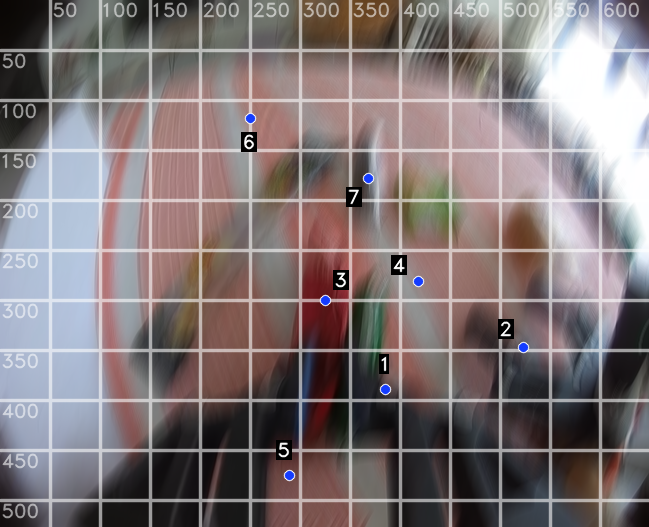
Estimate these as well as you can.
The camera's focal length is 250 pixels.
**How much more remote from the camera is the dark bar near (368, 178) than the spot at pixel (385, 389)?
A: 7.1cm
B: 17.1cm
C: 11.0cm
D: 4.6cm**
C: 11.0cm

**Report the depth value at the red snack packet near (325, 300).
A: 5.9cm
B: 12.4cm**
B: 12.4cm

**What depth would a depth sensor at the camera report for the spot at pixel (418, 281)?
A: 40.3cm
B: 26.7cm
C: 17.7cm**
C: 17.7cm

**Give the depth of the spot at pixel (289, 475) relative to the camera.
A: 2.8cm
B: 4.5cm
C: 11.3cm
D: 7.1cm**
C: 11.3cm

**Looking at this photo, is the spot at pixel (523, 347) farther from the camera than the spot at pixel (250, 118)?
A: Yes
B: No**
B: No

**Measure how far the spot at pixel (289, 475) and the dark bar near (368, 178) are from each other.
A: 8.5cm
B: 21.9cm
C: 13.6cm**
B: 21.9cm

